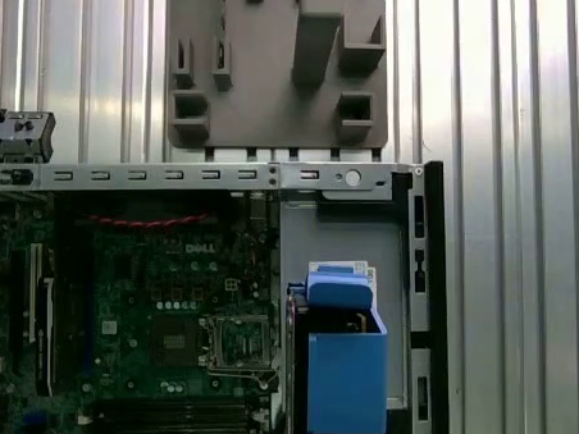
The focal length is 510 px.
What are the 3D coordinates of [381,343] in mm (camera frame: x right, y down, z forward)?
(24, 33, 129)

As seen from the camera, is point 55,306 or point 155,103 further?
point 155,103

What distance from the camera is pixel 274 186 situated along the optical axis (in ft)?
1.013

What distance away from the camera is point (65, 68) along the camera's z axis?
0.488m

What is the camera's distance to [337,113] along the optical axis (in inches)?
18.48

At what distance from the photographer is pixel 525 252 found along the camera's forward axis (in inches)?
18.90

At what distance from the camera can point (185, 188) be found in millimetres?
308

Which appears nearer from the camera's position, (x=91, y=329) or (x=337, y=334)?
(x=337, y=334)

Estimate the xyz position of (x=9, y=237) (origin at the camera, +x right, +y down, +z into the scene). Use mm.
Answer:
(-250, 19, 454)

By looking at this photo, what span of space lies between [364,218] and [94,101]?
30.3 cm

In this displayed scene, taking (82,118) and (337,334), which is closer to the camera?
(337,334)

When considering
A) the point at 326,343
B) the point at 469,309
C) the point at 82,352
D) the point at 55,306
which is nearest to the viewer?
the point at 326,343

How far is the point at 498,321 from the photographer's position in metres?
0.473

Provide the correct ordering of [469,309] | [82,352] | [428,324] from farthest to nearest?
1. [469,309]
2. [82,352]
3. [428,324]

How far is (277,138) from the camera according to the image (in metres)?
0.480

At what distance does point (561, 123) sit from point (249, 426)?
0.414 meters

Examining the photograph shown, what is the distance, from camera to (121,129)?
19.01 inches

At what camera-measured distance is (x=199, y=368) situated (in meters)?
0.445

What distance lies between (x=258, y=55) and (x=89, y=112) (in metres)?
0.168

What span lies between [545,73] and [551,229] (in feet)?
0.507

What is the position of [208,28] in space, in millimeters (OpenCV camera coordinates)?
(-76, -177, 488)

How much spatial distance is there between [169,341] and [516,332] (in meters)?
0.324

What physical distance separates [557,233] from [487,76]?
0.168m
